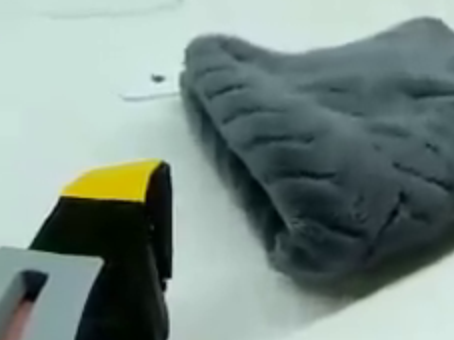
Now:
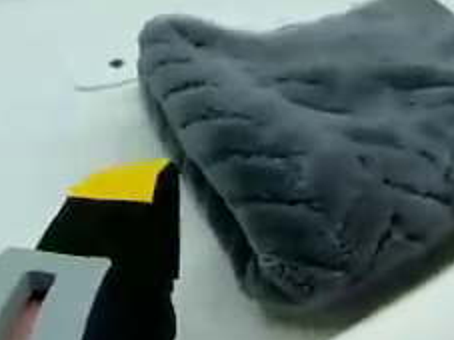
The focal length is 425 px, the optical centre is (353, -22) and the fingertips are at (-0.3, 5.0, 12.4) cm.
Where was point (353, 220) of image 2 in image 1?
[367, 194]
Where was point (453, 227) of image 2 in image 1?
out of view
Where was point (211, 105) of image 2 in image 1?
[251, 102]
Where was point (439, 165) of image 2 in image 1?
[442, 155]
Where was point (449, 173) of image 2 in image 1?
[450, 163]
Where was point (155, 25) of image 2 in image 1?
[200, 40]
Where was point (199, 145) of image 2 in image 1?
[239, 134]
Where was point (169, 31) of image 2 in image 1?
[213, 45]
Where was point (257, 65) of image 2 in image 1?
[289, 76]
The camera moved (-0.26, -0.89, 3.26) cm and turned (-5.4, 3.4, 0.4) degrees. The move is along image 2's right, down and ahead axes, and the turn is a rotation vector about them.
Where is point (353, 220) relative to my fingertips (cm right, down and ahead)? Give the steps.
Match in image 1: (367, 194)
Lens distortion: too large to triangulate
Depth: about 11.4 cm
Right of the camera: about 0.0 cm
Down from the camera: about 7.4 cm
From the fingertips = (right, down, depth) - fingertips = (0.0, 7.4, 11.4) - (-0.3, 5.0, 12.4) = (0.3, 2.4, -1.0) cm
If I closed now, would that point be between the fingertips? no
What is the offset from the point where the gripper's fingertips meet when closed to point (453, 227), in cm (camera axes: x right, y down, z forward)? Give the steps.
Match in image 1: out of view, so can't triangulate
Depth: about 14.2 cm
Right of the camera: about 3.9 cm
Down from the camera: about 9.7 cm
From the fingertips = (right, down, depth) - fingertips = (3.9, 9.7, 14.2) - (-0.3, 5.0, 12.4) = (4.2, 4.7, 1.8) cm
If I closed now, would that point be between the fingertips? no
